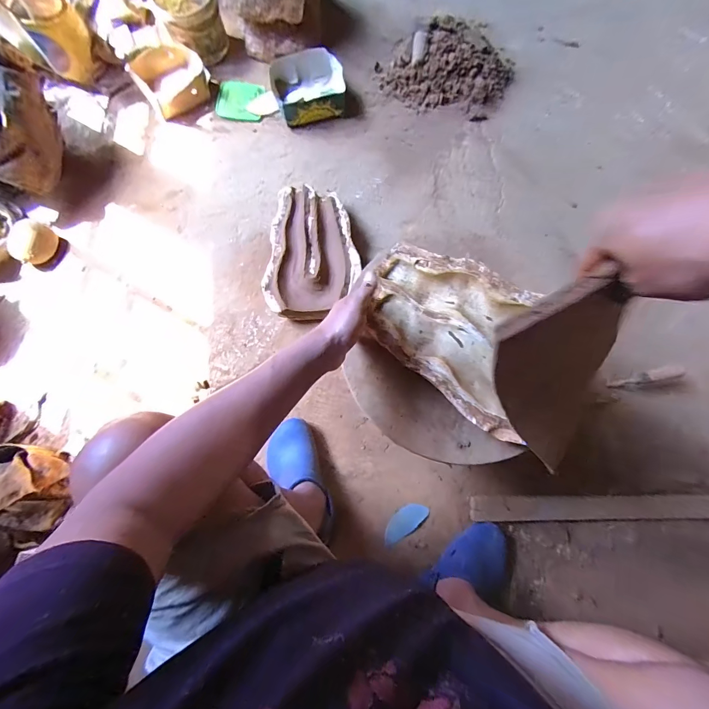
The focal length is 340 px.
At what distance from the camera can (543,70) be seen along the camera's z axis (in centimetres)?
105.5

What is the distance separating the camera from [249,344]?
853mm

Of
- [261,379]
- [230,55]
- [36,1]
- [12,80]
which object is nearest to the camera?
[261,379]

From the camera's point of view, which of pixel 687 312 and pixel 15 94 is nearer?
pixel 15 94

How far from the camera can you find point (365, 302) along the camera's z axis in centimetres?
43.7

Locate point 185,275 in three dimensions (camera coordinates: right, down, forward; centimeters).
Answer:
(-43.9, -20.5, 89.3)

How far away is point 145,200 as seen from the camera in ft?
3.045

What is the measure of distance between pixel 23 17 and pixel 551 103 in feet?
4.721

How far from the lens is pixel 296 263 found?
0.846 m

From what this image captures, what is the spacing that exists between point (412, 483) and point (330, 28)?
138.9 cm

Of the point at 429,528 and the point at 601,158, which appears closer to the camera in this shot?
the point at 429,528

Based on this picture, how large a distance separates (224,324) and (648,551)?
3.615ft

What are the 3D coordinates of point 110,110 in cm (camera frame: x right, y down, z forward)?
(-71.9, -71.7, 101.2)

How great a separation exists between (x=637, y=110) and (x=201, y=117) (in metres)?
1.270

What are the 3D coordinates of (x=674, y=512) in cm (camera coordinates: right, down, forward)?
(71.9, 35.5, 77.2)

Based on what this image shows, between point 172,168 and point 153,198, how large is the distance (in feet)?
0.341

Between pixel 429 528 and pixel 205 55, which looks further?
pixel 205 55

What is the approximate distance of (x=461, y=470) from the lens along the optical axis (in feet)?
2.549

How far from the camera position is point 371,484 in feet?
2.574

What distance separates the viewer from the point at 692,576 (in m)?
0.727

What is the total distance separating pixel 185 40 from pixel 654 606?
5.919 feet

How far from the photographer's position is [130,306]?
87.4cm

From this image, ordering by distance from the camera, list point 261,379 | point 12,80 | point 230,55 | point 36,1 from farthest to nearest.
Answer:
point 230,55 → point 36,1 → point 12,80 → point 261,379
